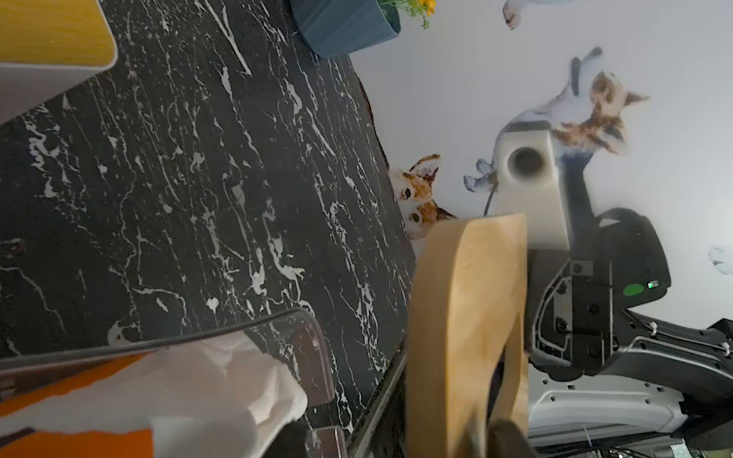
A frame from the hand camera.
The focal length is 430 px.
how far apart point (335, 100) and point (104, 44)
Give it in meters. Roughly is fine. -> Approx. 0.48 m
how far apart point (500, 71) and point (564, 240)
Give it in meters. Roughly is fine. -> Approx. 0.51 m
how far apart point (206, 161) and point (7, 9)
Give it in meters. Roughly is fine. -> Approx. 0.21 m
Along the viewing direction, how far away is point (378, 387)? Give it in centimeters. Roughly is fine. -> Approx. 53 cm
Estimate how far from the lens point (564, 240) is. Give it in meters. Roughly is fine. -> Approx. 0.29 m
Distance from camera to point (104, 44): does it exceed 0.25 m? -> No
